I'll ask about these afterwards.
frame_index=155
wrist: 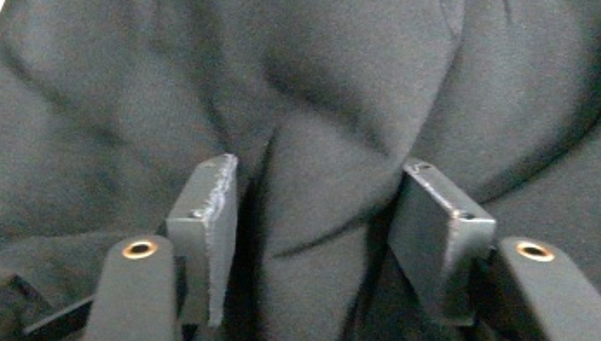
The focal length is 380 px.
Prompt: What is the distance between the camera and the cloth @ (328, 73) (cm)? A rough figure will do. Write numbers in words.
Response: Nine centimetres.

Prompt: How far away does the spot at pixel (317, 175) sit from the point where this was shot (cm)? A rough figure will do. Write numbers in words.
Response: Nine centimetres.

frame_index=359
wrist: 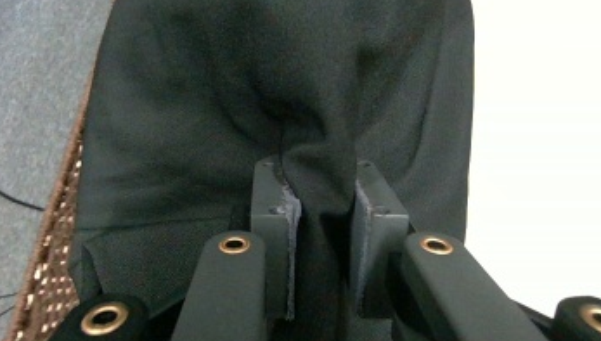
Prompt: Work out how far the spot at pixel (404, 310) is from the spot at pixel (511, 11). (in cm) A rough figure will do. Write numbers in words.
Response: Forty-six centimetres.

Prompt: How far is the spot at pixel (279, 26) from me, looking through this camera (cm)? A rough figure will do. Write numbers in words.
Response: Eight centimetres.

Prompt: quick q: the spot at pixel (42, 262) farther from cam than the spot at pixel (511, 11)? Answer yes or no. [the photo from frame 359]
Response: No.

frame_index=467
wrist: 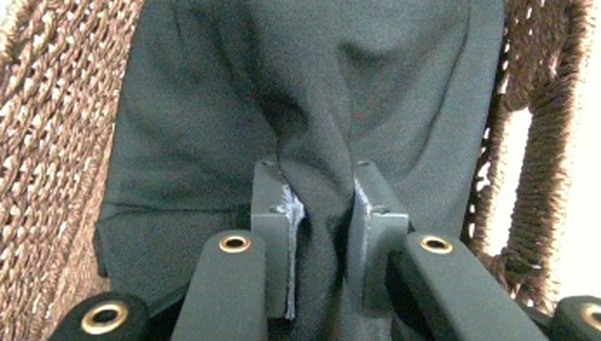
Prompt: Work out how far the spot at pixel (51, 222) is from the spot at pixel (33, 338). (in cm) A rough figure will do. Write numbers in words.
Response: Eight centimetres.

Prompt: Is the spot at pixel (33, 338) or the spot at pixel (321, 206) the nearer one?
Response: The spot at pixel (321, 206).

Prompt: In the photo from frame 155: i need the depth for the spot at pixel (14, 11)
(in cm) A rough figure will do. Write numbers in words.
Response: Ten centimetres.

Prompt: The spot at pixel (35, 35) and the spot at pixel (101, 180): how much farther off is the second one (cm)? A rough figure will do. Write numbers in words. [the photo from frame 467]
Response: Nine centimetres.

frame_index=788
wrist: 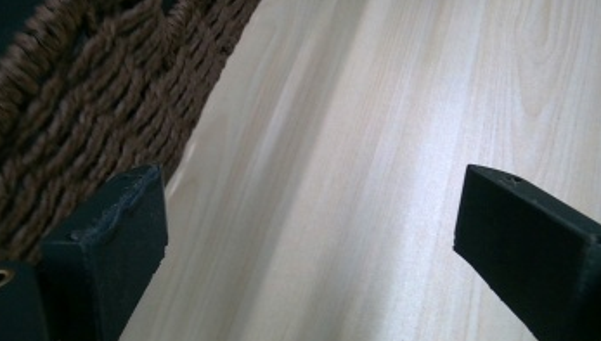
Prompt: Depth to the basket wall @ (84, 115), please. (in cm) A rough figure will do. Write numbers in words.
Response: Twelve centimetres.

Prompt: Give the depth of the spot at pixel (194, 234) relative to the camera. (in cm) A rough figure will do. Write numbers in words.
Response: Nineteen centimetres.

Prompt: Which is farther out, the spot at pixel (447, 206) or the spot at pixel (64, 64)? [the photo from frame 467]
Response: The spot at pixel (64, 64).

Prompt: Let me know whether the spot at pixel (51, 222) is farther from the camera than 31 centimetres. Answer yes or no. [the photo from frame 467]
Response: No.

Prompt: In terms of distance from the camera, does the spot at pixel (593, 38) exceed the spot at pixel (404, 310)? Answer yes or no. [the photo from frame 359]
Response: Yes.

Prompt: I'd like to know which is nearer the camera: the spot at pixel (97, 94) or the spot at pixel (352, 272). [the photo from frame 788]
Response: The spot at pixel (97, 94).

